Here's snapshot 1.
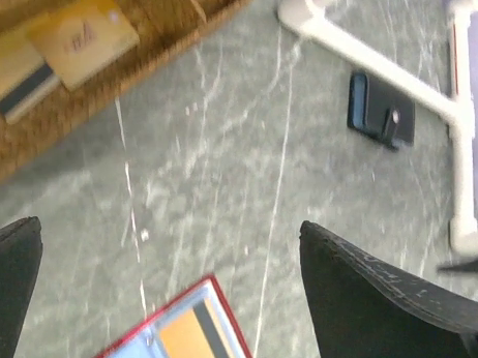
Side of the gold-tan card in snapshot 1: left.
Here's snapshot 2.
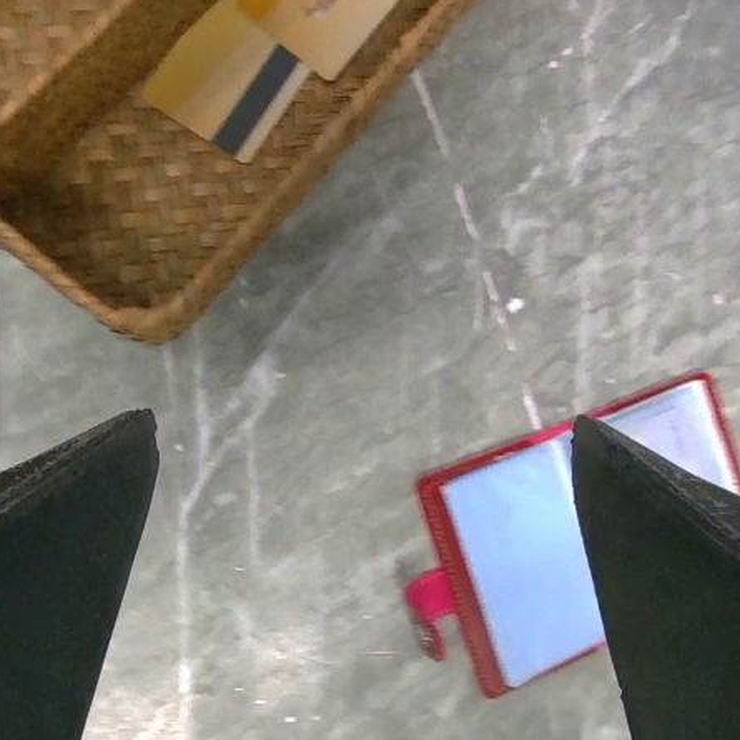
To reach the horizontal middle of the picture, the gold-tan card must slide right.
